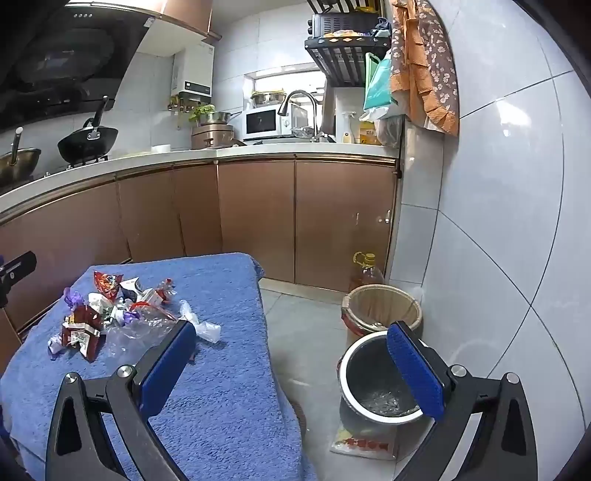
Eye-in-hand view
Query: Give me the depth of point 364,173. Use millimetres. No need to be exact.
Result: Roughly 890 mm.
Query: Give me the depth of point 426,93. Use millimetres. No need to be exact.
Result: Roughly 464 mm.
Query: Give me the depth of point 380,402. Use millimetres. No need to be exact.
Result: Roughly 513 mm.
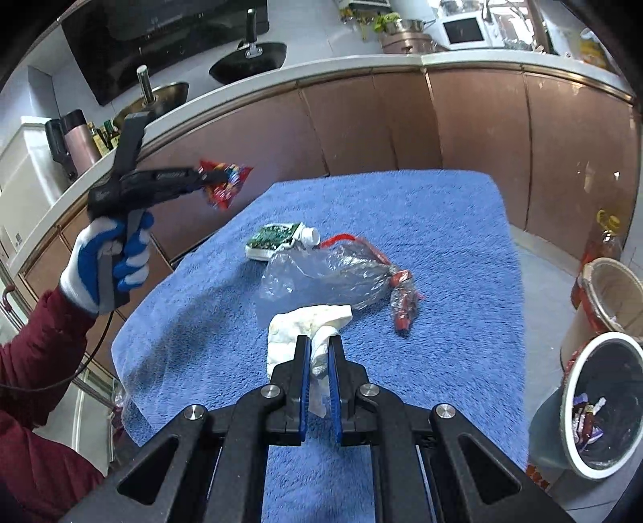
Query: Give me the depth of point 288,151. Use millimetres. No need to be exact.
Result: Roughly 664 mm.
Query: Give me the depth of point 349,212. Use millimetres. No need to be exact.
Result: Roughly 417 mm.
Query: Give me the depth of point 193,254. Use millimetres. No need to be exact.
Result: Roughly 502 mm.
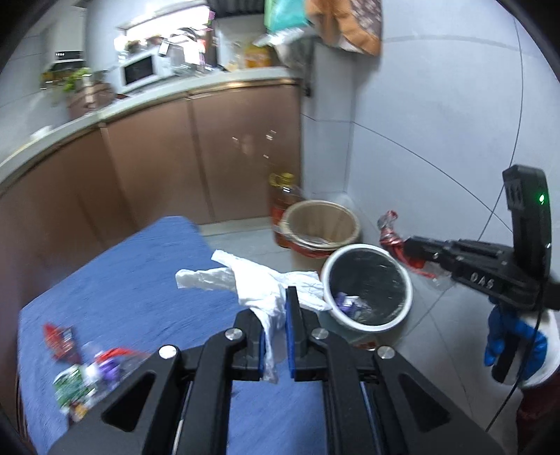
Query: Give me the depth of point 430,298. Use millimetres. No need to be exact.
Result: Roughly 425 mm.
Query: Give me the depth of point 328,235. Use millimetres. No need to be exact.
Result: Roughly 921 mm.
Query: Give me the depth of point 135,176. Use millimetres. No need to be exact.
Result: Roughly 843 mm.
